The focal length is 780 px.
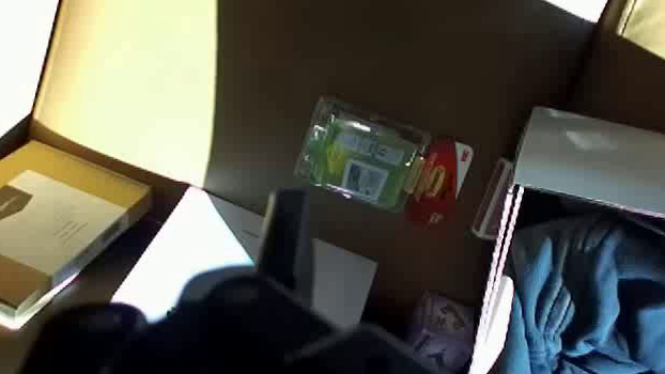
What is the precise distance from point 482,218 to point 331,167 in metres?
0.174

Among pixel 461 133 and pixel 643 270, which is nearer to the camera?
pixel 643 270

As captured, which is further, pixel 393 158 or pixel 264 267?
pixel 393 158

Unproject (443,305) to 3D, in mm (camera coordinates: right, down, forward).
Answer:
(125, 132, 881)

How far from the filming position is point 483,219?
0.850 metres

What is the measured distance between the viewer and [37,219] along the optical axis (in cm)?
86.0

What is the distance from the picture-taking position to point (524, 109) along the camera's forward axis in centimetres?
83.0

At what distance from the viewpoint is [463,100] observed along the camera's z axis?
0.824 meters

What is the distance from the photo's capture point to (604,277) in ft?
2.197

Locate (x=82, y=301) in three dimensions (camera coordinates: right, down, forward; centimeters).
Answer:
(-24.6, 11.3, 80.3)

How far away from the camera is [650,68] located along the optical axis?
31.54 inches

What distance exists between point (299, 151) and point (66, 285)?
0.273 meters

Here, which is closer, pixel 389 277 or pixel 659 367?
pixel 659 367

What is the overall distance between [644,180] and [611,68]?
223mm

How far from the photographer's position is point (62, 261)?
0.818m

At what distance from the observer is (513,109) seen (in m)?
0.828

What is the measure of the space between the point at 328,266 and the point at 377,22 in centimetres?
27.0
